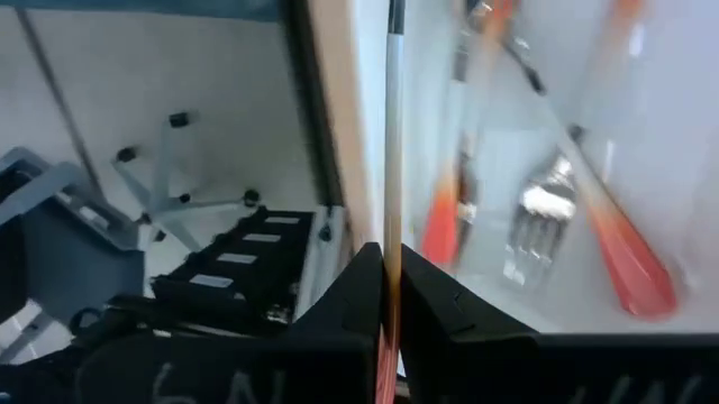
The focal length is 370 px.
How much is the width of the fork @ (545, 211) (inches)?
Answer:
My estimate is 0.9 in.
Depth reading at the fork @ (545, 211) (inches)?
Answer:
6.8 in or so.
